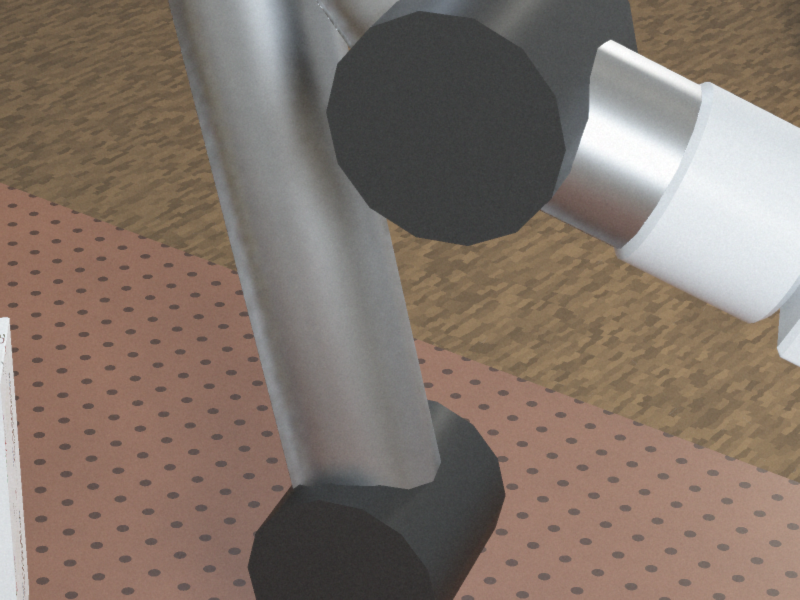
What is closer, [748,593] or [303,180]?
[303,180]

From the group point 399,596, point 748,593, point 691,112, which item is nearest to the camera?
point 691,112

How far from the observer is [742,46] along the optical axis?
3.627 metres

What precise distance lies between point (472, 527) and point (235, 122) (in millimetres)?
219

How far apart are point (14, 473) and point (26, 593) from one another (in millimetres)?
87

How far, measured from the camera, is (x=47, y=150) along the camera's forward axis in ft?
10.606

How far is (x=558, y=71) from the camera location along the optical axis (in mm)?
773

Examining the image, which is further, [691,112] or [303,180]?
[303,180]

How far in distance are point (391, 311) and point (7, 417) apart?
26.3 cm

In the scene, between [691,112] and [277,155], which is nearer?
[691,112]

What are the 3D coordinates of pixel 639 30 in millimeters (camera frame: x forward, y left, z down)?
(3679, -387, -436)

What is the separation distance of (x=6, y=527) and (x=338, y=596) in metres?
0.228

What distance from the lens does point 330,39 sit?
90.7 cm

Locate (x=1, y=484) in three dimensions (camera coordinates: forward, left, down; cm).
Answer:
(112.0, 19.6, 9.1)

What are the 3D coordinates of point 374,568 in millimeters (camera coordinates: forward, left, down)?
(965, 11, 114)

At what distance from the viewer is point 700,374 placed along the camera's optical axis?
2709mm

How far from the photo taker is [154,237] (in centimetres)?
299.9

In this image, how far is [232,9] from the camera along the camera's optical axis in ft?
2.905

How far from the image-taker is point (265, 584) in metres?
0.991

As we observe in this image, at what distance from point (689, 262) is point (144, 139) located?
2.514 metres

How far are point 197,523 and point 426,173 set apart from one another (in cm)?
54.0

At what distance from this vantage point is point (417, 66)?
777 mm

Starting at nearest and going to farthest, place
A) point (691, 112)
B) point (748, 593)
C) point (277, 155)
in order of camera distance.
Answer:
point (691, 112) → point (277, 155) → point (748, 593)
